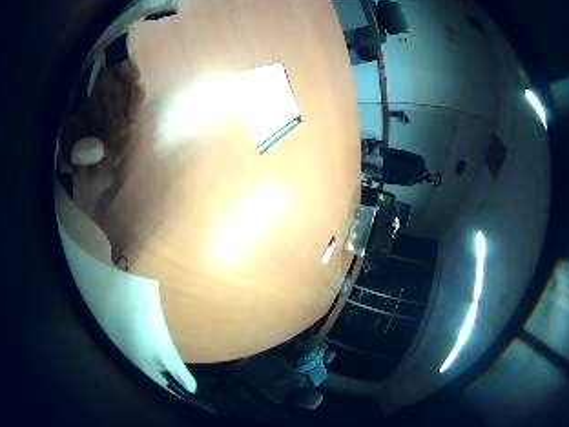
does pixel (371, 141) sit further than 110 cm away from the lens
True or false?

True.

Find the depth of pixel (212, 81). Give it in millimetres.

127 mm.

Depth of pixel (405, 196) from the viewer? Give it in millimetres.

2529 mm.

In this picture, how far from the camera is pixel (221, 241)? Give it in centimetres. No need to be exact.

25 cm.

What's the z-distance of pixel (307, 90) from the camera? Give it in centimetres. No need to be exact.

27 cm.

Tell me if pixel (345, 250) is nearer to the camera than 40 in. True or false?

False.

